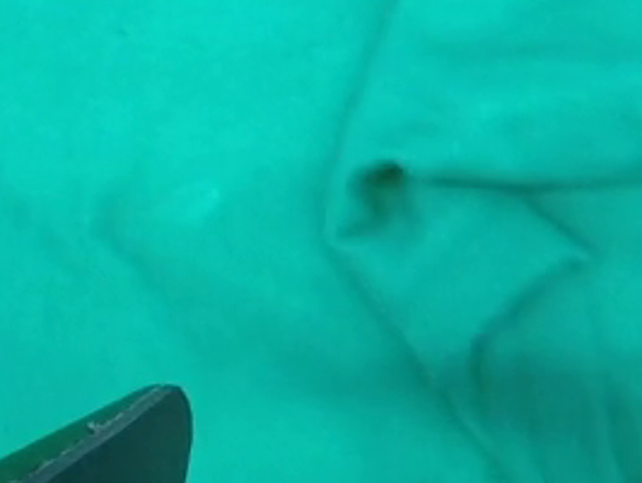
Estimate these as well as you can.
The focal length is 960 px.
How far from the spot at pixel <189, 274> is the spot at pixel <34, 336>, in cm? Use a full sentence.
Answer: A string stretched from the spot at pixel <34, 336> to the spot at pixel <189, 274> would measure 4.1cm.
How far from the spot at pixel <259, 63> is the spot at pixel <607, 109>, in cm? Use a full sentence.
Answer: A string stretched from the spot at pixel <607, 109> to the spot at pixel <259, 63> would measure 8.3cm.
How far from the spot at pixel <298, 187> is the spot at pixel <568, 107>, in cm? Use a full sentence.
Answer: A string stretched from the spot at pixel <568, 107> to the spot at pixel <298, 187> would measure 6.7cm.
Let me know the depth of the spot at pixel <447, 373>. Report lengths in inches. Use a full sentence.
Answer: From the viewpoint of this photo, the spot at pixel <447, 373> is 9.0in away.
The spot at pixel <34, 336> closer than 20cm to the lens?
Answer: no
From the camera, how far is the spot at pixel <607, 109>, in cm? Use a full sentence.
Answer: From the viewpoint of this photo, the spot at pixel <607, 109> is 21.9cm away.
